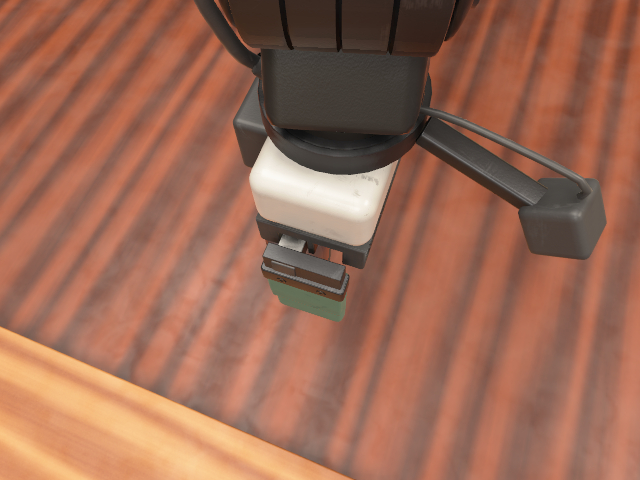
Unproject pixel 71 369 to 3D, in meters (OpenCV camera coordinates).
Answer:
(-0.242, 0.126, 0.495)

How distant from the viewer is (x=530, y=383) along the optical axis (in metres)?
0.495

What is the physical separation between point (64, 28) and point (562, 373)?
2.520 ft

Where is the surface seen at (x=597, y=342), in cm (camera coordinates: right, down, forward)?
(27.9, 10.3, 51.1)

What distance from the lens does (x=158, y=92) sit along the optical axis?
0.664m

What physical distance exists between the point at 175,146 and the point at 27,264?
0.213 metres

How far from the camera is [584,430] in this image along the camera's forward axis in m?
0.476

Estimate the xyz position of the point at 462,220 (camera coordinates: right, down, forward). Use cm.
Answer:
(16.1, -2.2, 57.3)

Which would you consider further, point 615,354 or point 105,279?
point 105,279

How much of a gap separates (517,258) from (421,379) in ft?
0.564

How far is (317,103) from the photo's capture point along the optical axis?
17.9cm

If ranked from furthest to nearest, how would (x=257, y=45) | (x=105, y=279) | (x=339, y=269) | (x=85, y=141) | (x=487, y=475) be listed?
1. (x=85, y=141)
2. (x=105, y=279)
3. (x=487, y=475)
4. (x=339, y=269)
5. (x=257, y=45)

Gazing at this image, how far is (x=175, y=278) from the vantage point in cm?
55.1

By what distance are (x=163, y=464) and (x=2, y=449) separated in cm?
15.0

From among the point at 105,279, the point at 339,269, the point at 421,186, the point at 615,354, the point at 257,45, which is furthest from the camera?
the point at 421,186

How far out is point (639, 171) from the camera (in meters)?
0.596

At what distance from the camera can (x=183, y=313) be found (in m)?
0.534

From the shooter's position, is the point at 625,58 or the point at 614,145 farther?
the point at 625,58

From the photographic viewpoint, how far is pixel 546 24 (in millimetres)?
700

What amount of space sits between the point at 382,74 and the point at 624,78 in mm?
631

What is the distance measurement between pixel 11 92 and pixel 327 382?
1.830 ft

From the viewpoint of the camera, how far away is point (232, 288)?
1.787 ft
